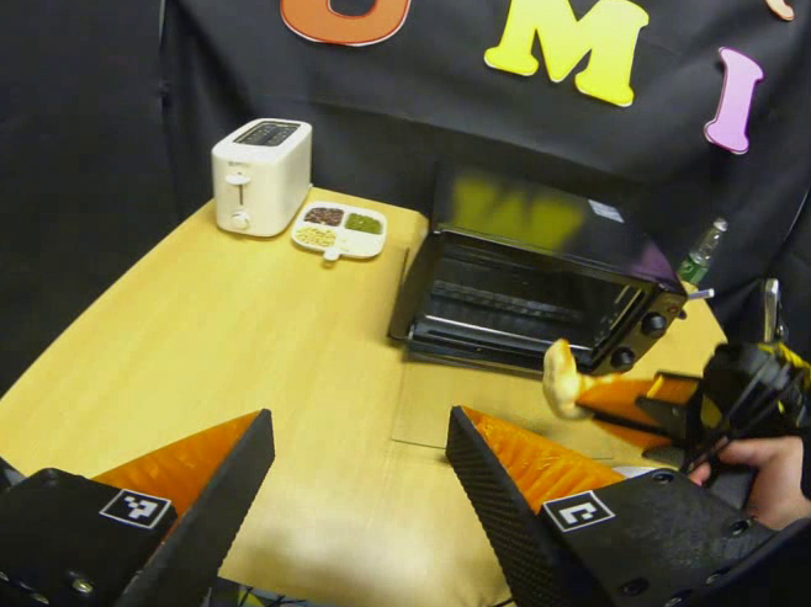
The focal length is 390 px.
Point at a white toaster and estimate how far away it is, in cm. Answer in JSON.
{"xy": [260, 175], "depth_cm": 52.3}
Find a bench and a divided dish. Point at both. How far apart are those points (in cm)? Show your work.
Bench: at (227, 329), depth: about 43.1 cm
Divided dish: at (340, 230), depth: about 62.1 cm
Gap in the image plane: about 18.6 cm
Depth gap = 62.1 - 43.1 = 19.0 cm
Straight-line distance = sqrt(gap in the image plane^2 + depth gap^2) = sqrt(18.6^2 + 19.0^2) = 26.6 cm
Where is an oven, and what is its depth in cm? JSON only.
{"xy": [535, 286], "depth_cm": 51.3}
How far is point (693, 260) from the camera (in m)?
0.562
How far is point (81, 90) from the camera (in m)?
0.501
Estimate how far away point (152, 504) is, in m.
0.064
